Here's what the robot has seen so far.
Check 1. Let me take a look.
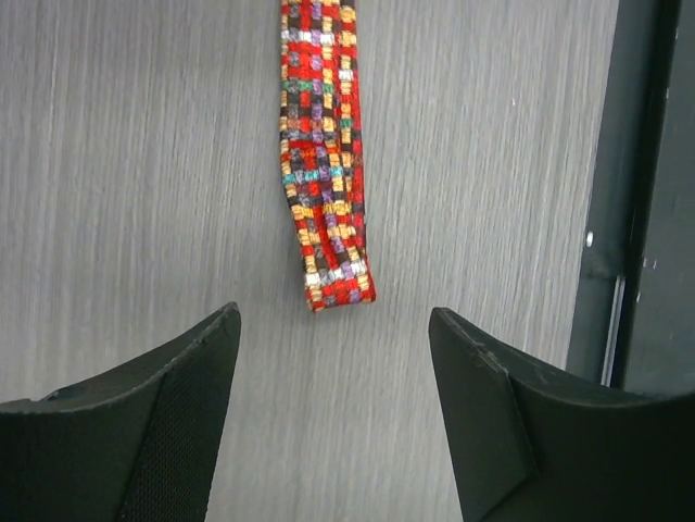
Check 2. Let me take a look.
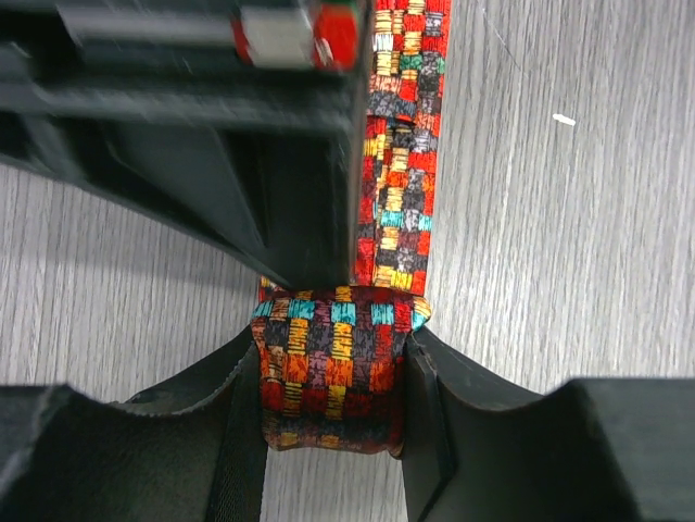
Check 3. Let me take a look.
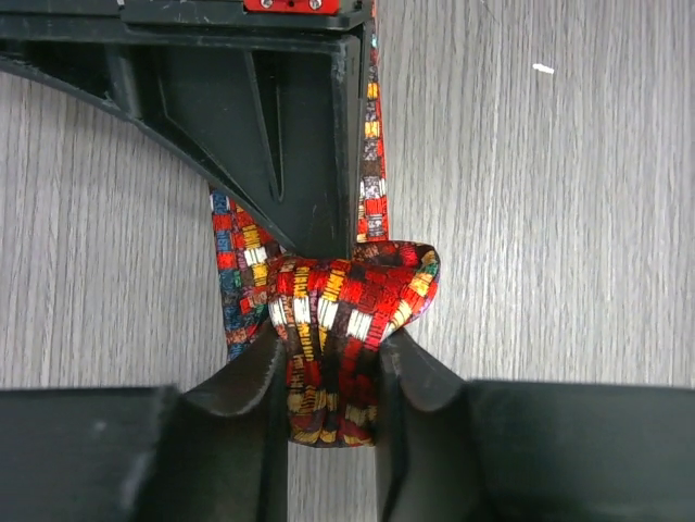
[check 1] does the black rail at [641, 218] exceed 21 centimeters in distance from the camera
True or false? True.
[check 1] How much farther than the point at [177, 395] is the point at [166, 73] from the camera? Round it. 16 centimeters.
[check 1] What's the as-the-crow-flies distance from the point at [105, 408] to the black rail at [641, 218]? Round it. 31 centimeters.
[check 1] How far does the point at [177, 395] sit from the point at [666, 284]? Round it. 30 centimeters.
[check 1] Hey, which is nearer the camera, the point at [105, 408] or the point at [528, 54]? The point at [105, 408].
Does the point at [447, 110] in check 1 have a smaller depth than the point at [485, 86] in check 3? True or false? False.
